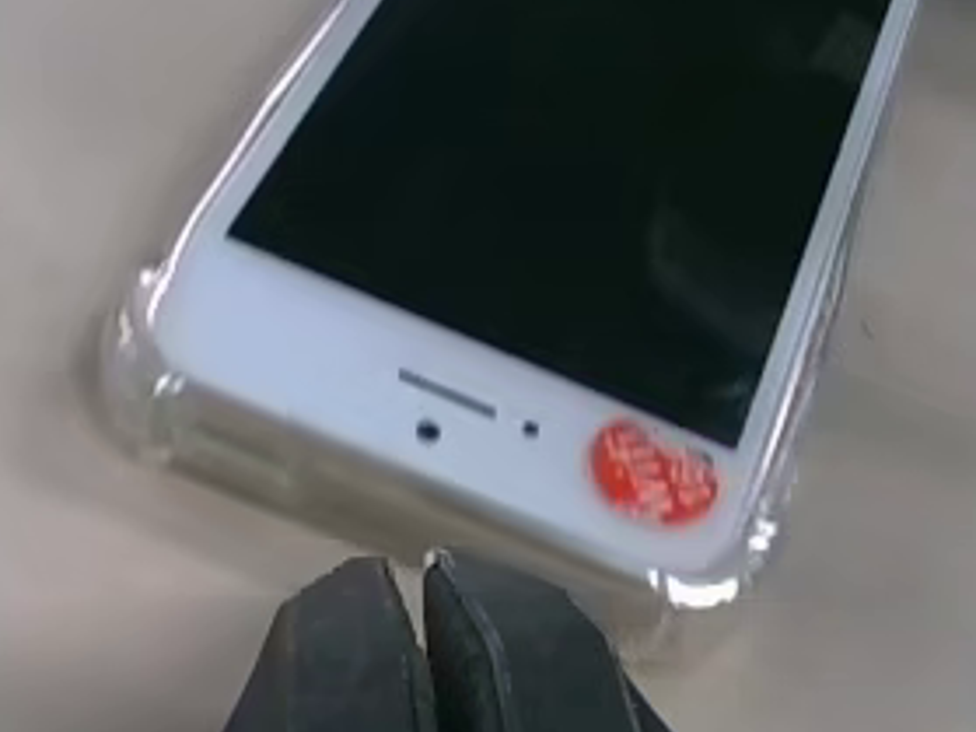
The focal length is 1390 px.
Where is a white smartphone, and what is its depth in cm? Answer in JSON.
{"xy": [515, 250], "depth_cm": 13.0}
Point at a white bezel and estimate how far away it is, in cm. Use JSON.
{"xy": [253, 327], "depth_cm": 12.1}
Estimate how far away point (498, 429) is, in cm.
11.9
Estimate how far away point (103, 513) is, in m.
0.119
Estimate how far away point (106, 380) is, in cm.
12.5
